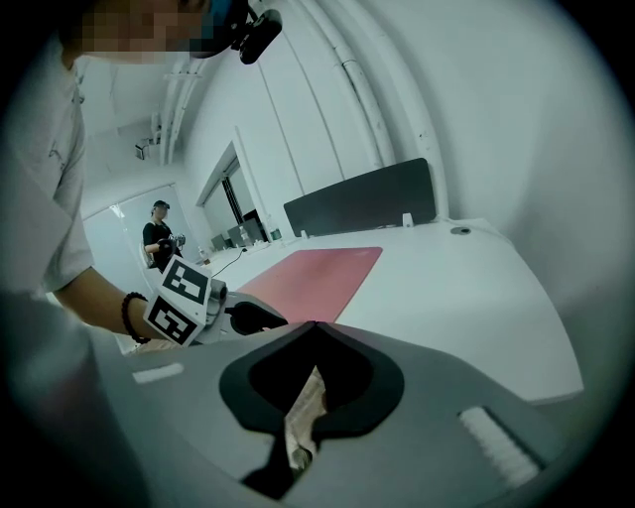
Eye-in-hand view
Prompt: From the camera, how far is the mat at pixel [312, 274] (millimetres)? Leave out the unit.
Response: 470

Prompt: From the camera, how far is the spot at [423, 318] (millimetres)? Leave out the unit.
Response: 197

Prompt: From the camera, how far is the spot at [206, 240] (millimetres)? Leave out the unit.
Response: 2606

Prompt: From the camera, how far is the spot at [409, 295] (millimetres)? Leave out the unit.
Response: 255

